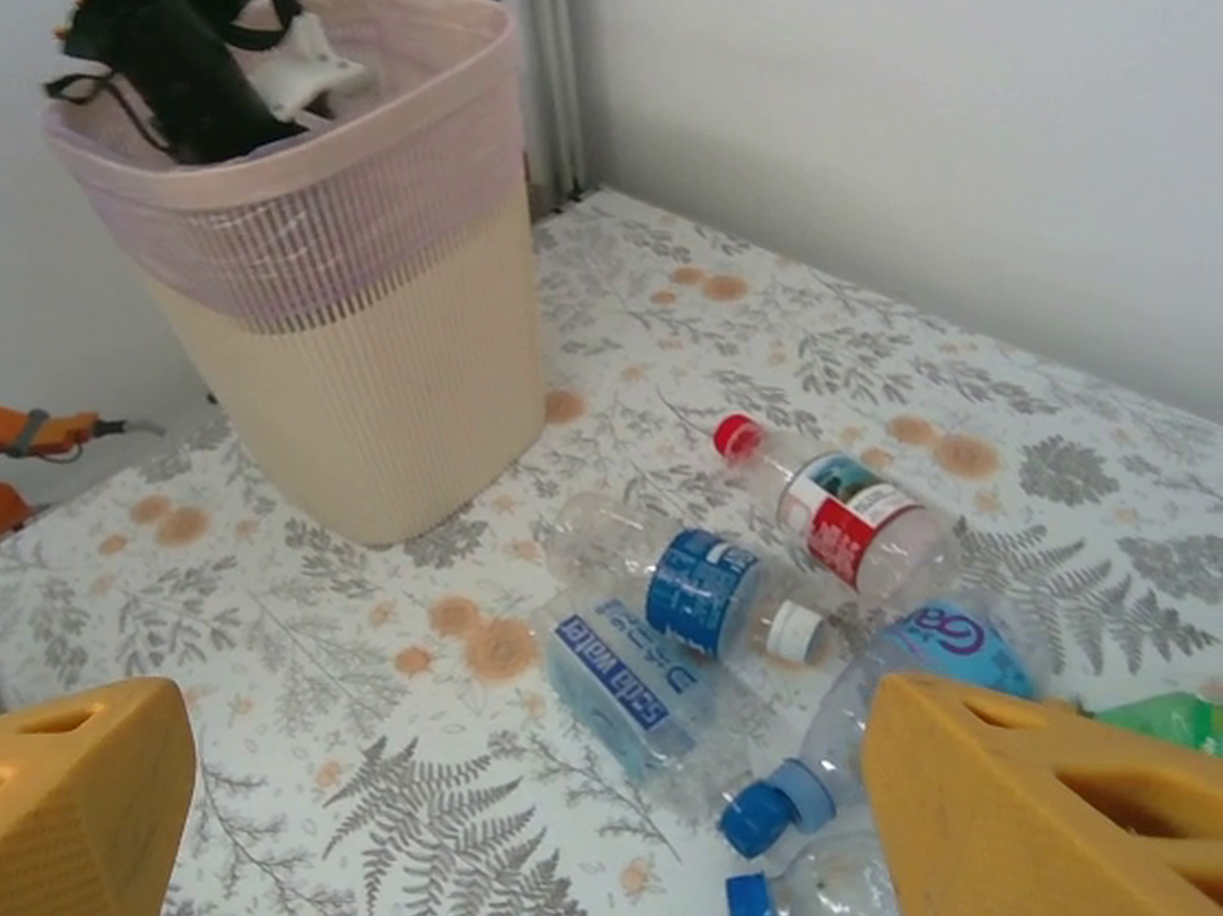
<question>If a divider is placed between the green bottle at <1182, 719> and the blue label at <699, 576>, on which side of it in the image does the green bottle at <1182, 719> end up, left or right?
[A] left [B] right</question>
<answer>B</answer>
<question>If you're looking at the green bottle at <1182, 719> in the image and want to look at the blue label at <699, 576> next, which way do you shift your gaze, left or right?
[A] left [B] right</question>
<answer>A</answer>
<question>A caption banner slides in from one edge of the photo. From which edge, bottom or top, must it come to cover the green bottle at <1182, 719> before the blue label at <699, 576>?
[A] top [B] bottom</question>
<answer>B</answer>
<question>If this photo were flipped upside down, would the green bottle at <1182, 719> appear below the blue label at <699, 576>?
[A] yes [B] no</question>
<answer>B</answer>
